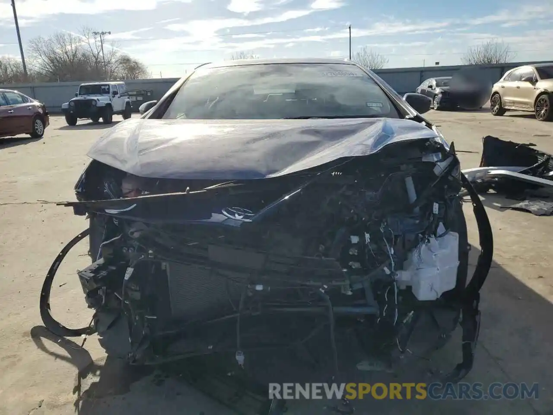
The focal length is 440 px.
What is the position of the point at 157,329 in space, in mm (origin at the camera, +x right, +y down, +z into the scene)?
(-558, 571, 2072)

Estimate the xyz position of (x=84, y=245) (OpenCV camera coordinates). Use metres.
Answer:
(-1.91, 0.38, 4.40)

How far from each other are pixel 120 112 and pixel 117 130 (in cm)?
1845

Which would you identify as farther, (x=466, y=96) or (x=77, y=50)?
(x=77, y=50)

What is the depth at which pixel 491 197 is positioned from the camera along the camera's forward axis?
5836 mm

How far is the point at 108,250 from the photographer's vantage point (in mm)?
2209

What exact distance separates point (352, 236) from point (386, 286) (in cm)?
29

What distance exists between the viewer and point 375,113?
2930 millimetres

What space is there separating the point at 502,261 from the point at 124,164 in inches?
128

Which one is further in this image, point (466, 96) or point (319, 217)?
point (466, 96)

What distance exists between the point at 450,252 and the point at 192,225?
1242 mm

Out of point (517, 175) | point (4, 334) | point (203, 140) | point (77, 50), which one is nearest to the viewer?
point (203, 140)

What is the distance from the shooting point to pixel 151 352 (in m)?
2.04

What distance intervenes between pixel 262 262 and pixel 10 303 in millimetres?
2424

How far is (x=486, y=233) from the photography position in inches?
100

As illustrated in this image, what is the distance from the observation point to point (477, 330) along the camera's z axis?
224cm

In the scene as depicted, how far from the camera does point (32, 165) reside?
9.07m

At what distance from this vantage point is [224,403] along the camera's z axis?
2.10 meters

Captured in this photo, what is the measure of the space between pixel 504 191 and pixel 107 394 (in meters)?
5.46

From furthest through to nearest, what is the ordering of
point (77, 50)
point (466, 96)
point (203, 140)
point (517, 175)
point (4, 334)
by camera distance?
point (77, 50) → point (466, 96) → point (517, 175) → point (4, 334) → point (203, 140)

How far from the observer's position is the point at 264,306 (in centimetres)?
196

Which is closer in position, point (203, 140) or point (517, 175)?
point (203, 140)

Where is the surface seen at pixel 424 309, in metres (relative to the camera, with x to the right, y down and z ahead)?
(0.73, 0.50, 2.18)
